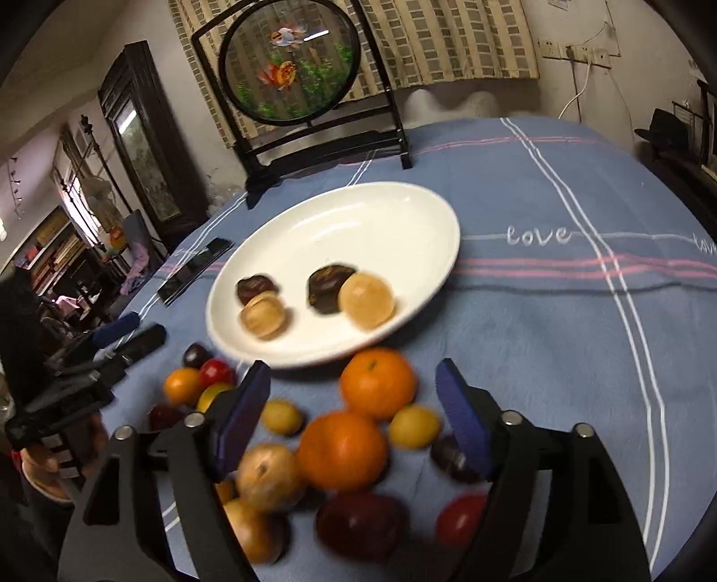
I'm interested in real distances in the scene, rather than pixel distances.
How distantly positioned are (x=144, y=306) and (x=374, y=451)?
18.43 inches

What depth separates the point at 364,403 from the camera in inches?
5.47

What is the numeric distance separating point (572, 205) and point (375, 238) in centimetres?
22.6

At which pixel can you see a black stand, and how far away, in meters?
[291, 63], 0.379 meters

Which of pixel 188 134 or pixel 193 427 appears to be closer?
pixel 193 427

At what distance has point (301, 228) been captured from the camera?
1.127 feet

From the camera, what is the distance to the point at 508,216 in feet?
0.807

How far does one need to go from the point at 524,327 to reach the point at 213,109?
152.0 centimetres

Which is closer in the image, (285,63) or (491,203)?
(491,203)

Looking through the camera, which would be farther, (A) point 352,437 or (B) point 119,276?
(B) point 119,276

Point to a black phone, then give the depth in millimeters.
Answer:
(195,269), 396 millimeters

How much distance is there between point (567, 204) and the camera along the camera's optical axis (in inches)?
8.68

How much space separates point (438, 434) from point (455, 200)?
0.263 m

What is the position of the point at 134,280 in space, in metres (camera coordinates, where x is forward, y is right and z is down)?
(1.557, -1.628, -0.082)

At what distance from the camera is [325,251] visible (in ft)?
0.983

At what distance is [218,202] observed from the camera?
138.3 centimetres

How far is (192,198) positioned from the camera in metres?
1.363

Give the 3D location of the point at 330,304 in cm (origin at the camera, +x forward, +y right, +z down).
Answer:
(21.7, -1.9, 1.0)

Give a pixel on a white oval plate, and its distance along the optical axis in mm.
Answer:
(395,224), 288 mm

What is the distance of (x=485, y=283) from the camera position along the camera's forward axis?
0.658ft
